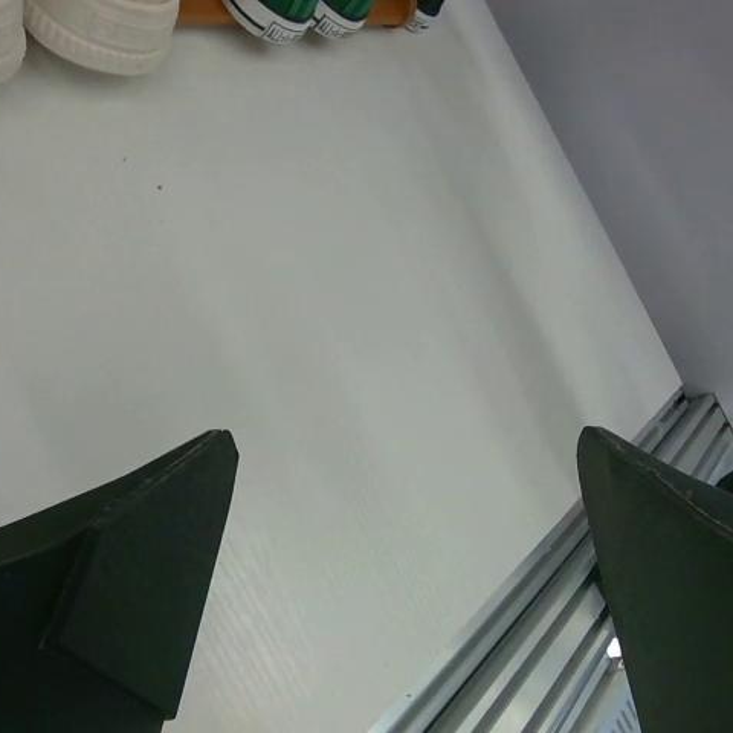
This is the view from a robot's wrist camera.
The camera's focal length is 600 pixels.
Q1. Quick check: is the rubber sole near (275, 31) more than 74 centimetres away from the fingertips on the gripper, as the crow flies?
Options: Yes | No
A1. No

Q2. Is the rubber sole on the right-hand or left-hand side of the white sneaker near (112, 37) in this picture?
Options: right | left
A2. right

